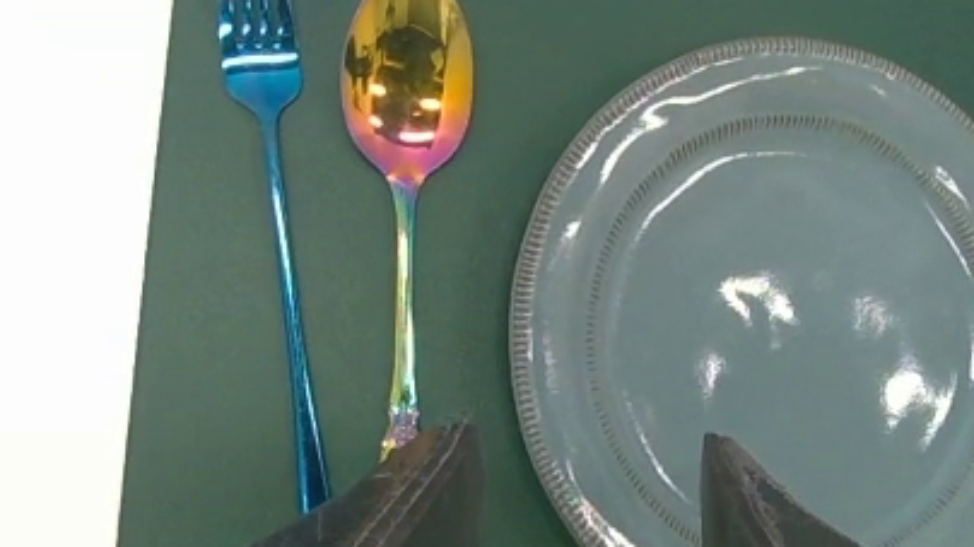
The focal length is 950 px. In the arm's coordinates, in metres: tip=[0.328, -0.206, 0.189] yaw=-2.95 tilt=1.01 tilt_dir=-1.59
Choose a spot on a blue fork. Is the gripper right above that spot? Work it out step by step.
Blue fork: pixel (261, 63)
Where the gripper would land: (445, 435)
Gap right in the image ≈ -0.063 m
Gap up in the image ≈ 0.118 m
Image right, in the arm's axes = (cos(yaw), sin(yaw)) = (cos(-2.95), sin(-2.95)) = (-0.982, -0.190)
Image up, in the arm's axes = (-sin(yaw), cos(yaw)) = (0.190, -0.982)
Move = gap right × image right + gap up × image up = -0.063 × (-0.982, -0.190) + 0.118 × (0.190, -0.982) = (0.084, -0.104) m
New position = tip + move = (0.328, -0.206) + (0.084, -0.104) = (0.412, -0.310) m
Distance to move = √(0.084² + (-0.104)²) = 0.134 m
Lined up (within 0.02 m)? 0.134 ≥ 0.02, so no
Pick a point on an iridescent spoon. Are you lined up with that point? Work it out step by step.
Iridescent spoon: pixel (406, 80)
Where the gripper would land: (445, 435)
Gap right in the image ≈ -0.018 m
Gap up in the image ≈ 0.111 m
Image right, in the arm's axes = (cos(yaw), sin(yaw)) = (cos(-2.95), sin(-2.95)) = (-0.982, -0.190)
Image up, in the arm's axes = (-sin(yaw), cos(yaw)) = (0.190, -0.982)
Move = gap right × image right + gap up × image up = -0.018 × (-0.982, -0.190) + 0.111 × (0.190, -0.982) = (0.039, -0.106) m
New position = tip + move = (0.328, -0.206) + (0.039, -0.106) = (0.367, -0.312) m
Distance to move = √(0.039² + (-0.106)²) = 0.113 m
Lined up (within 0.02 m)? 0.113 ≥ 0.02, so no
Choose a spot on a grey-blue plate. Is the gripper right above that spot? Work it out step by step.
Grey-blue plate: pixel (787, 256)
Where the gripper would land: (445, 435)
Gap right in the image ≈ 0.123 m
Gap up in the image ≈ 0.066 m
Image right, in the arm's axes = (cos(yaw), sin(yaw)) = (cos(-2.95), sin(-2.95)) = (-0.982, -0.190)
Image up, in the arm's axes = (-sin(yaw), cos(yaw)) = (0.190, -0.982)
Move = gap right × image right + gap up × image up = 0.123 × (-0.982, -0.190) + 0.066 × (0.190, -0.982) = (-0.108, -0.088) m
New position = tip + move = (0.328, -0.206) + (-0.108, -0.088) = (0.220, -0.294) m
Distance to move = √((-0.108)² + (-0.088)²) = 0.139 m
Lined up (within 0.02 m)? 0.139 ≥ 0.02, so no
